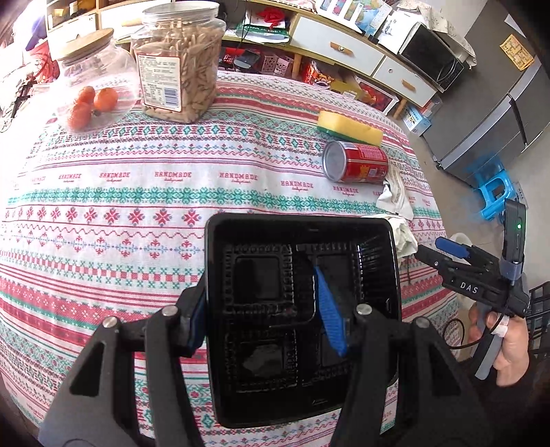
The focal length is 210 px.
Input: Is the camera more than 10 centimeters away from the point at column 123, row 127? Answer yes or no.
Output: yes
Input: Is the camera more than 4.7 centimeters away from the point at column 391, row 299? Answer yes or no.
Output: yes
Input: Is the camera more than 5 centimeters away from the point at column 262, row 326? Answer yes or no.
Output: yes
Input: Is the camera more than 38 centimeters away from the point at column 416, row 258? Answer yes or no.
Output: no
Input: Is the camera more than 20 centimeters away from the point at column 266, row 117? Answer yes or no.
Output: yes
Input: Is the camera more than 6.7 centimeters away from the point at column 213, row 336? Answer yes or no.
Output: yes
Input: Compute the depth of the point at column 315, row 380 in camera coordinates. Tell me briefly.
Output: The point at column 315, row 380 has a depth from the camera of 9.9 centimeters.
